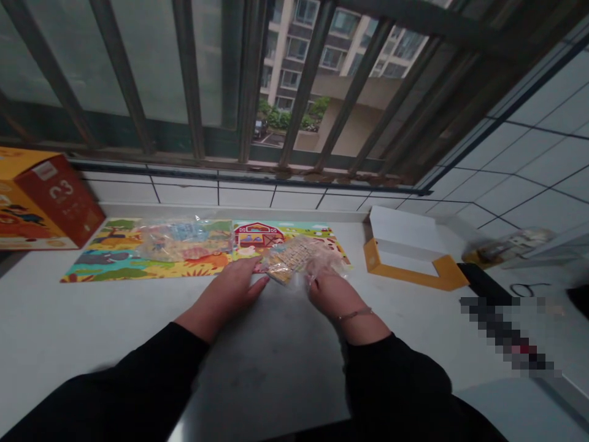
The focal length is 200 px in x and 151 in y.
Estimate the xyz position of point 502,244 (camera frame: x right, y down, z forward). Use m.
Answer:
(0.551, 0.086, 0.572)

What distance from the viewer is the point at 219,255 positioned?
0.459 metres

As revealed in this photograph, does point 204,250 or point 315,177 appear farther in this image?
point 315,177

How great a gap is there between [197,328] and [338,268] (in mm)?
339

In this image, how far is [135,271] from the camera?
0.369m

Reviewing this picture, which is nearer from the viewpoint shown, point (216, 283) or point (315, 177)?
point (216, 283)

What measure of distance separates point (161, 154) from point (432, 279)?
77.8 cm

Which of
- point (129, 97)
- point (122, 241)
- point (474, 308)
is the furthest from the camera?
point (474, 308)

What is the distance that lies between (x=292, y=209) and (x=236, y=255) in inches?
10.00

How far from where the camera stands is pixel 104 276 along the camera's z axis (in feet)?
1.141

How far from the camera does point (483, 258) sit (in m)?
0.608

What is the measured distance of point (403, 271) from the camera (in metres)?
0.521

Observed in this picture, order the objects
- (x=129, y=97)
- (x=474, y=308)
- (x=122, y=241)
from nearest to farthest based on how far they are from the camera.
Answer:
(x=129, y=97)
(x=122, y=241)
(x=474, y=308)

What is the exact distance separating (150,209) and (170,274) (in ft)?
0.790

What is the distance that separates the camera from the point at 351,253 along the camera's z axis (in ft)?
1.906

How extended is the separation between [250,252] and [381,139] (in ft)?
2.195

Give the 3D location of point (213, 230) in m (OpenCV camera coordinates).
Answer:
(-0.220, 0.035, 0.517)

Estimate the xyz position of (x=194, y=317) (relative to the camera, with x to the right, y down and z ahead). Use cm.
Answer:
(-15.0, 19.2, 28.2)

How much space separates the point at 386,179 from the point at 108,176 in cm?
69.2

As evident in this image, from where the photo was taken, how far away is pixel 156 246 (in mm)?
430

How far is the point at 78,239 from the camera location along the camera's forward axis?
0.371m

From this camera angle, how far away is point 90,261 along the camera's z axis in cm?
36.8
